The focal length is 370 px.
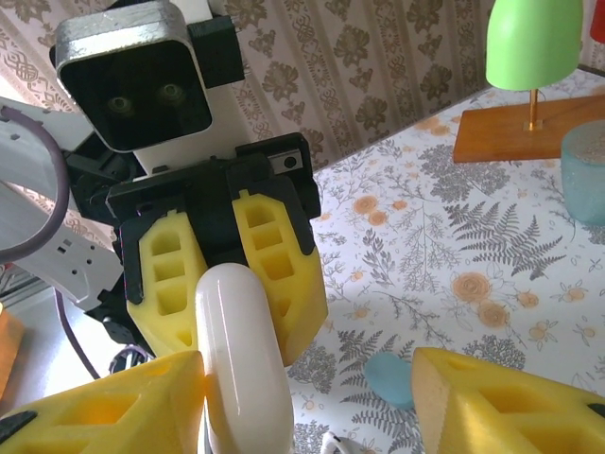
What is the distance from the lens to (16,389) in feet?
1.97

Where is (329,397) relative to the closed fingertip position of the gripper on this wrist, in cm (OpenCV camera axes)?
(2.5, 14.8, 30.3)

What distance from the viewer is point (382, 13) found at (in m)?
0.64

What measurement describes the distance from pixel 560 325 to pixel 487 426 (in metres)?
0.38

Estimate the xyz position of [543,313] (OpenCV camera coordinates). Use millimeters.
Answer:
(242, 88, 372)

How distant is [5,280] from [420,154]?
985 mm

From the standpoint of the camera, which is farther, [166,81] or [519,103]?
[519,103]

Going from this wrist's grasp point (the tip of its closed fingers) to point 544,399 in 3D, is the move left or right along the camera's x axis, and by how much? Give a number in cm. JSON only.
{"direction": "right", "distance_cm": 4.2}

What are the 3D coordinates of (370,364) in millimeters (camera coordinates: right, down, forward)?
(67, 142, 379)

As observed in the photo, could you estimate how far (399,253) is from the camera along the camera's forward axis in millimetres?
495

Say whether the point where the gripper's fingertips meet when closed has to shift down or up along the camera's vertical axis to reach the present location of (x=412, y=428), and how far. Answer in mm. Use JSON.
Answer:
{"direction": "down", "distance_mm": 155}

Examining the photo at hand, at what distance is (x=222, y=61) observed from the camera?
13.6cm

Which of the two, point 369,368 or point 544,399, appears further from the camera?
point 369,368

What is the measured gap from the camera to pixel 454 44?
2.302 ft

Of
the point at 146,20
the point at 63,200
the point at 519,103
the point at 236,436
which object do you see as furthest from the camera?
the point at 519,103

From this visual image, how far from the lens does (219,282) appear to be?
10.9 cm

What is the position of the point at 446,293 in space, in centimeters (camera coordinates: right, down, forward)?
(16.5, 7.8, 42.9)

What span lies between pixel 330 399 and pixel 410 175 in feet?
1.20

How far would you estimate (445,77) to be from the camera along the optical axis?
737mm

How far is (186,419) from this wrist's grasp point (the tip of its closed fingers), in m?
0.03

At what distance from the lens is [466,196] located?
0.52 m

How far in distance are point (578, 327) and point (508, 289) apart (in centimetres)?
7.1

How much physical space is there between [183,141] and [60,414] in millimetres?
125

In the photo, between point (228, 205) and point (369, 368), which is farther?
point (369, 368)

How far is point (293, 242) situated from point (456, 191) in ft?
1.51

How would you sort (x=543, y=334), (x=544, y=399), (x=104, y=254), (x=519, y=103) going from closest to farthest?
(x=544, y=399), (x=543, y=334), (x=104, y=254), (x=519, y=103)

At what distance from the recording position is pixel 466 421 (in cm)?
6.4
